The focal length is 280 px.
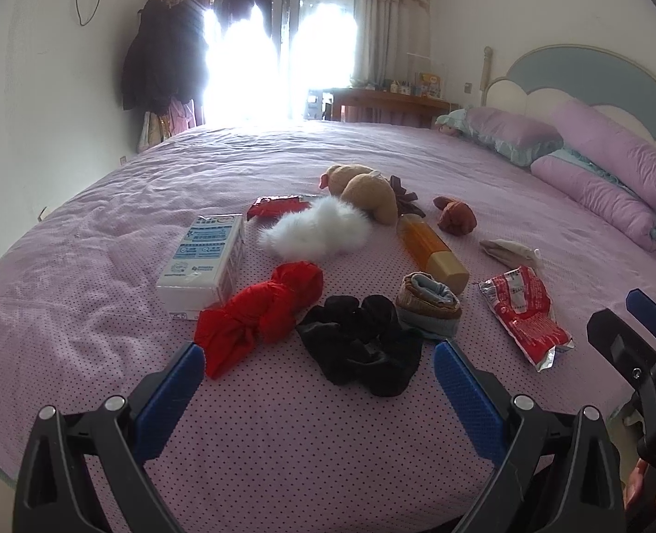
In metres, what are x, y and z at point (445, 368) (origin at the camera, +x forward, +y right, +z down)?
(0.102, 0.047, 0.041)

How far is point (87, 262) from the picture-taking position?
249mm

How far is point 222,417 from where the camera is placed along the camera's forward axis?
0.147 meters

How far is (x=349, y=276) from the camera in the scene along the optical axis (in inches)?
10.48

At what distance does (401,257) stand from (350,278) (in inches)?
2.88

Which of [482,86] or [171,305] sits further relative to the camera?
[482,86]

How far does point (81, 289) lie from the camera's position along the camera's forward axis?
21.4cm

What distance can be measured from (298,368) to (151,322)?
135 millimetres

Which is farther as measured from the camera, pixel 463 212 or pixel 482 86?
pixel 482 86

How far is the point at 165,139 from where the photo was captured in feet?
6.011

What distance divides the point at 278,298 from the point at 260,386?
0.059 meters

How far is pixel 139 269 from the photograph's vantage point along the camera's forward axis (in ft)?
0.828

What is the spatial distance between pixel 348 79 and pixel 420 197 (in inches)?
91.11

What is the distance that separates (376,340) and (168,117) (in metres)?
2.384

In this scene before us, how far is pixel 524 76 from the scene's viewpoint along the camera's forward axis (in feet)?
3.695

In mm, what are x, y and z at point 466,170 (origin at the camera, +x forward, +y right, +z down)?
(734, 408, -280)

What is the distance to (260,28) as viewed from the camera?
1931 mm

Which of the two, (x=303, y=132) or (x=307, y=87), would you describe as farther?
(x=307, y=87)

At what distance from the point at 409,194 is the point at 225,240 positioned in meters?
0.306

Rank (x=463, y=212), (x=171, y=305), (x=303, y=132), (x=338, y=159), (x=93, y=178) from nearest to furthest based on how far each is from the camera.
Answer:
1. (x=171, y=305)
2. (x=463, y=212)
3. (x=338, y=159)
4. (x=303, y=132)
5. (x=93, y=178)

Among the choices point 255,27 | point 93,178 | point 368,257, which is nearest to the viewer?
point 368,257

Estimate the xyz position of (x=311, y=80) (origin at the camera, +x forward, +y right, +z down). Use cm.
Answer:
(221.5, -14.2, -172.0)

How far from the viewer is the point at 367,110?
2.323 meters
